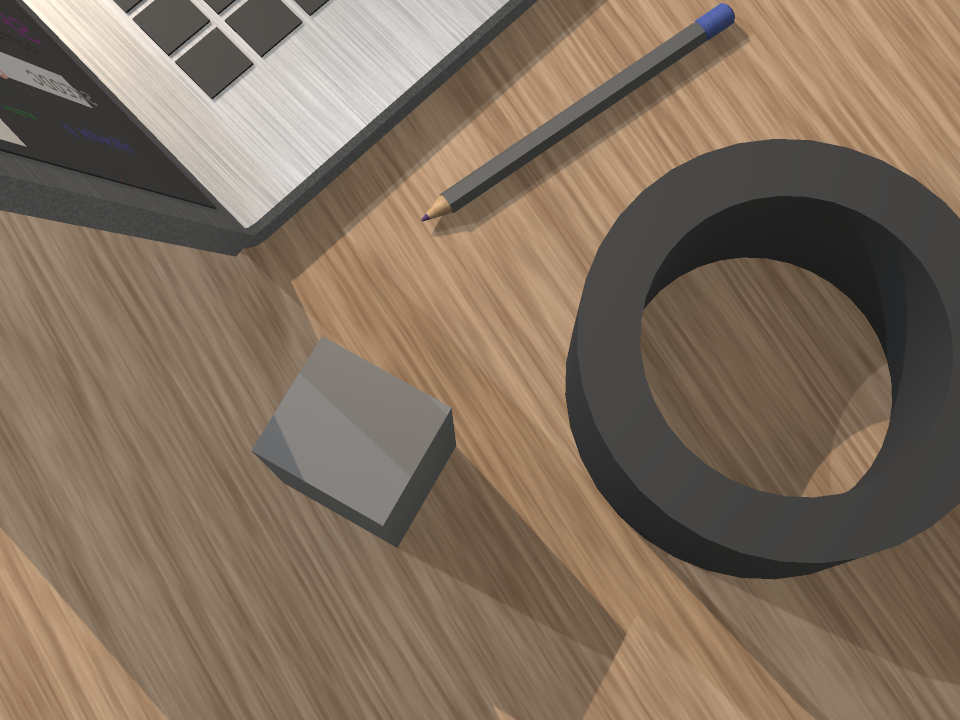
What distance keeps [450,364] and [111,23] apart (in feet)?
0.46

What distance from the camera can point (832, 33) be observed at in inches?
15.11

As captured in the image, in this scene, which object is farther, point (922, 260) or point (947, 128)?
point (947, 128)

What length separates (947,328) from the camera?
1.027ft

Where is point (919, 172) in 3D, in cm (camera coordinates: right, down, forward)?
(12.8, -5.5, 37.3)

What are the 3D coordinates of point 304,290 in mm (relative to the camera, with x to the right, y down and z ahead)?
(-50, -20, 365)

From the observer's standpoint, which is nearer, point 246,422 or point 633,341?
point 633,341

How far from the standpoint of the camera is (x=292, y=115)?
0.36 metres

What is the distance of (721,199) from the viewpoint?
320 mm

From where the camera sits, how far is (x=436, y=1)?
37.3 cm

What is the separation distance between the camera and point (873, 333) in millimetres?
361

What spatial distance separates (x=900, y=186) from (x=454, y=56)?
131 millimetres

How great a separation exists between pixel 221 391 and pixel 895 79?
0.715 feet

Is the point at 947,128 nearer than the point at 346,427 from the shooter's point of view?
No

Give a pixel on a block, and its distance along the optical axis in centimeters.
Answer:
[358, 441], 30.2 centimeters

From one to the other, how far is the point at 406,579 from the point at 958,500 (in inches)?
5.59

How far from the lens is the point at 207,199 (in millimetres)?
348

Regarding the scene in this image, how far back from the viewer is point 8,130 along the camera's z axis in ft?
0.88
